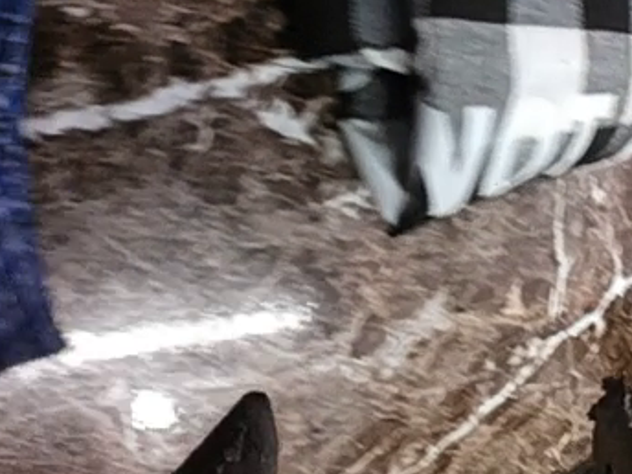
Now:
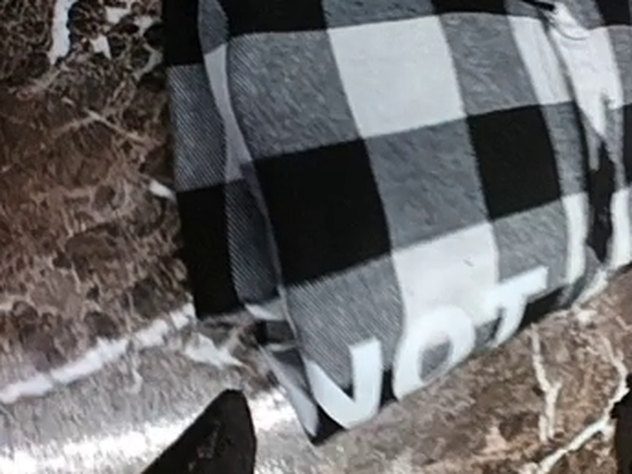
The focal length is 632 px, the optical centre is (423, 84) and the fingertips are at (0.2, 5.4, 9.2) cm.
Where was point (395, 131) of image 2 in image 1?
out of view
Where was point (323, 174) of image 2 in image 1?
out of view
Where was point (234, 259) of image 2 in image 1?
[354, 1]
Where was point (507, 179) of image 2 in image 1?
out of view
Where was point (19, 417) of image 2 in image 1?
[59, 157]
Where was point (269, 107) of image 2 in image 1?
out of view
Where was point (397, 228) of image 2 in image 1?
[516, 3]
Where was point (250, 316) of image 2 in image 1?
[364, 62]
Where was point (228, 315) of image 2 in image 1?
[340, 57]
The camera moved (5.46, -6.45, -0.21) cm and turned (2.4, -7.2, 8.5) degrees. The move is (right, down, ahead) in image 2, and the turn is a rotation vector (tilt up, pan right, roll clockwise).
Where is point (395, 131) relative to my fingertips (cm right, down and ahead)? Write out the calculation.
Same point in image 1: out of view, so can't triangulate
Estimated depth: about 19.1 cm
Right of the camera = (x - centre x) * depth / focal length = (395 - 423) * 19.1 / 632 = -0.8 cm
Down from the camera = (y - centre y) * depth / focal length = (131 - 84) * 19.1 / 632 = 1.4 cm
From the fingertips = (right, down, depth) - fingertips = (-0.8, 1.4, 19.1) - (0.2, 5.4, 9.2) = (-1.0, -4.0, 9.9) cm
Is that point where the fingertips would close? no
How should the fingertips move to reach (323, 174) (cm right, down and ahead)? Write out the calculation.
Same point in image 1: out of view, so can't triangulate
Estimated depth: about 17.1 cm
Right of the camera = (x - centre x) * depth / focal length = (323 - 423) * 17.1 / 632 = -2.7 cm
Down from the camera = (y - centre y) * depth / focal length = (174 - 84) * 17.1 / 632 = 2.4 cm
From the fingertips = (right, down, depth) - fingertips = (-2.7, 2.4, 17.1) - (0.2, 5.4, 9.2) = (-2.9, -3.0, 7.9) cm
Is that point where the fingertips would close? no
